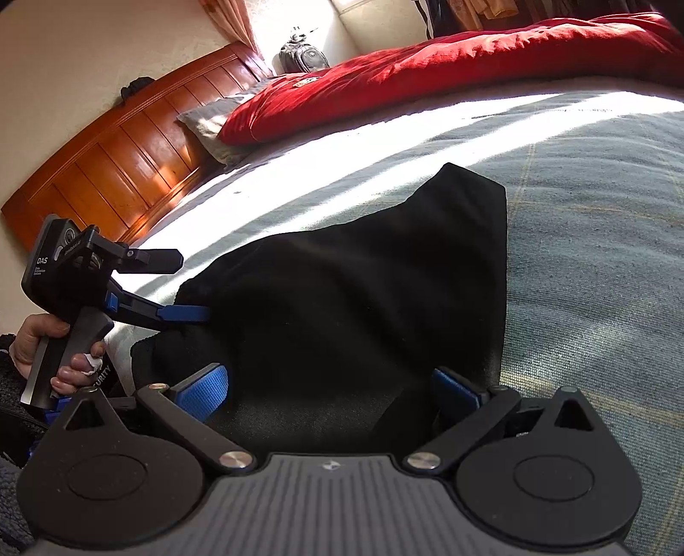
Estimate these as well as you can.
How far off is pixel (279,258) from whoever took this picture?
Around 253 millimetres.
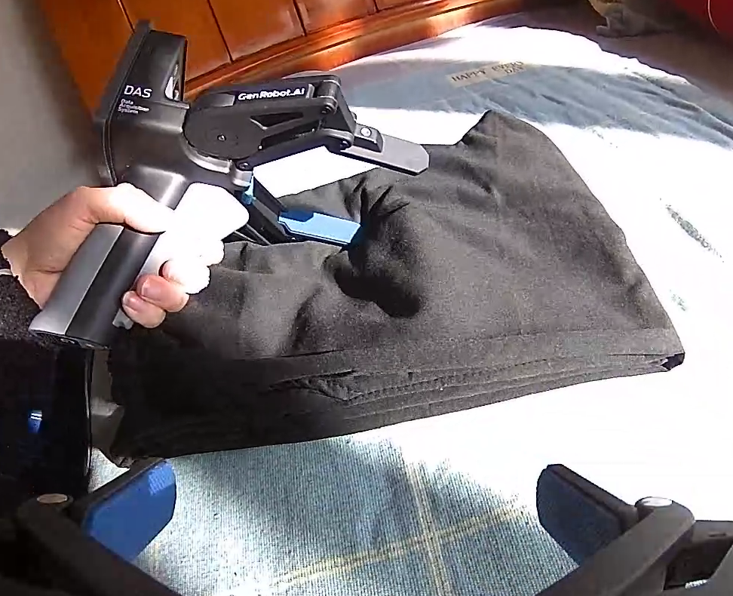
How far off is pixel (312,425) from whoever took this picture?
Around 283 millimetres.
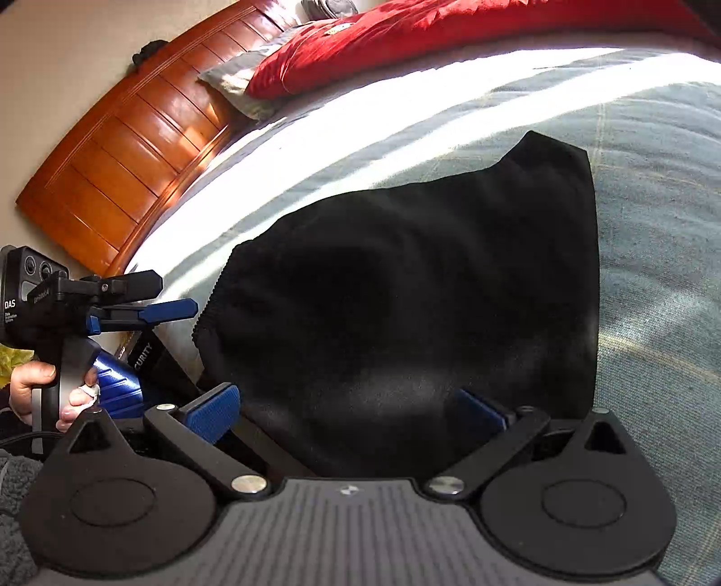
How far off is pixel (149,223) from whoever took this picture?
Around 1061 millimetres.
